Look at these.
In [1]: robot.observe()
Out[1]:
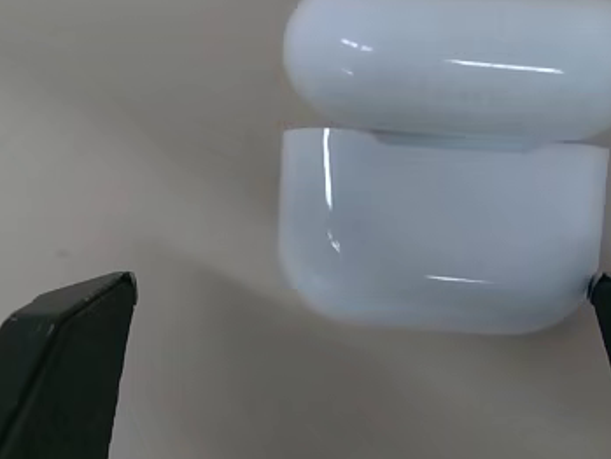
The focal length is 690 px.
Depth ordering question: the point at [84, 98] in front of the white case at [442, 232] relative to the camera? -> no
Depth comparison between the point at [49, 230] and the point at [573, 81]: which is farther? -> The point at [49, 230].
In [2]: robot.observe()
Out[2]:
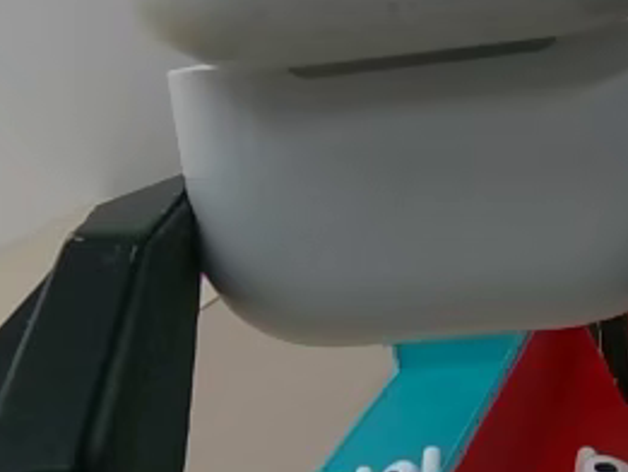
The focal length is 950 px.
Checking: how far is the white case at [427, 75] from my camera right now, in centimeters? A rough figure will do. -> It's roughly 8 centimetres from the lens.
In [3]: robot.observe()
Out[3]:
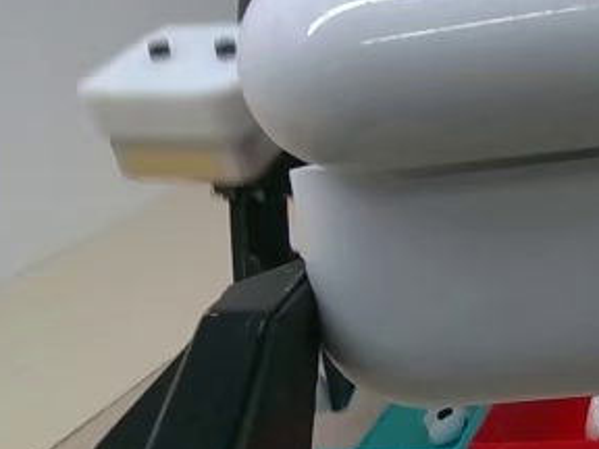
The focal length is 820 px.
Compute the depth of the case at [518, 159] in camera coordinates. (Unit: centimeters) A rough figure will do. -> Around 8 centimetres.
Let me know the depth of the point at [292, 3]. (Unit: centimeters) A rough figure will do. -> 8 centimetres from the camera.
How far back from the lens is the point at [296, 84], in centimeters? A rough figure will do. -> Maybe 8 centimetres.
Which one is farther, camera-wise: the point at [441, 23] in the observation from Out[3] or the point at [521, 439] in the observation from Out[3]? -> The point at [521, 439] in the observation from Out[3], it's more distant.
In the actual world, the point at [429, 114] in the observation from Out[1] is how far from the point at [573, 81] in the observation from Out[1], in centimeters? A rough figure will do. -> My estimate is 2 centimetres.
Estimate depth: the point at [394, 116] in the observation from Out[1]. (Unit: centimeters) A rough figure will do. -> I'd say 9 centimetres.
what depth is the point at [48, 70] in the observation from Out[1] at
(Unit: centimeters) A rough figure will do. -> Around 12 centimetres.
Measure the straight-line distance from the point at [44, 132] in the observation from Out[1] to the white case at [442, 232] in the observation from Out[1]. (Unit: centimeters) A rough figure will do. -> It comes to 7 centimetres.
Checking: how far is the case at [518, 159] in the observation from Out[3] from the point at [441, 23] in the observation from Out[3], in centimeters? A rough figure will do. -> About 2 centimetres.
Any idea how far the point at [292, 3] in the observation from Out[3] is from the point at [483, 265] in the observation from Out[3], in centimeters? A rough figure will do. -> My estimate is 3 centimetres.
